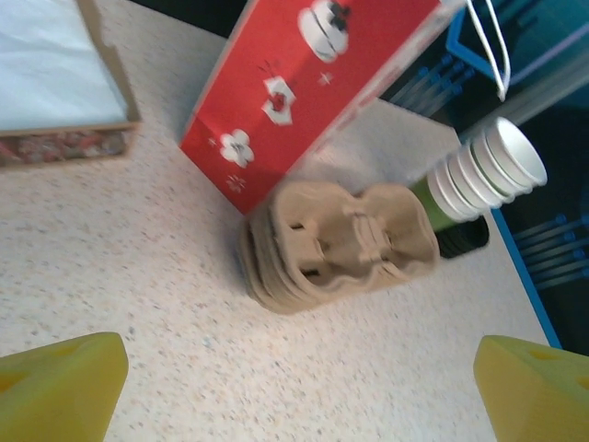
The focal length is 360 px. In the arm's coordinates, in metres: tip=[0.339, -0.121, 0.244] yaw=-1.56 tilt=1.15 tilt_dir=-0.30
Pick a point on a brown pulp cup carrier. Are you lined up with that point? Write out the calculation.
Brown pulp cup carrier: pixel (336, 244)
Where the gripper would land if lowered straight down: (119, 412)
Offset right in the image ≈ 0.143 m
Offset up in the image ≈ 0.147 m
Image right, in the arm's axes = (cos(yaw), sin(yaw)) = (cos(-1.56), sin(-1.56)) = (0.011, -1.000)
Image up, in the arm's axes = (-sin(yaw), cos(yaw)) = (1.000, 0.011)
Move = offset right × image right + offset up × image up = 0.143 × (0.011, -1.000) + 0.147 × (1.000, 0.011) = (0.149, -0.141) m
Target = tip + move = (0.339, -0.121) + (0.149, -0.141) = (0.488, -0.262) m
Distance to move = √(0.149² + (-0.141)²) = 0.205 m
Lined up (within 0.02 m)? 0.205 ≥ 0.02, so no
